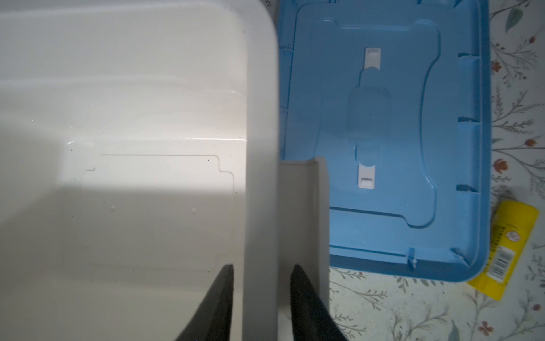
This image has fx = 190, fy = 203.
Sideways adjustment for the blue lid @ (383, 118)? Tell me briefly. 0.15 metres to the right.
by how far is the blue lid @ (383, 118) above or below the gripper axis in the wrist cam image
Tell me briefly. 0.03 metres up relative to the gripper axis.
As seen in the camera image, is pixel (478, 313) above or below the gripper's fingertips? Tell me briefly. In the camera image, pixel (478, 313) is below the gripper's fingertips.
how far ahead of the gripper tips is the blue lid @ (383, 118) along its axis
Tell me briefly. I'd say 0.17 metres.
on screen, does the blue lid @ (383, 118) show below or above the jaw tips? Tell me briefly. In the image, the blue lid @ (383, 118) is above the jaw tips.
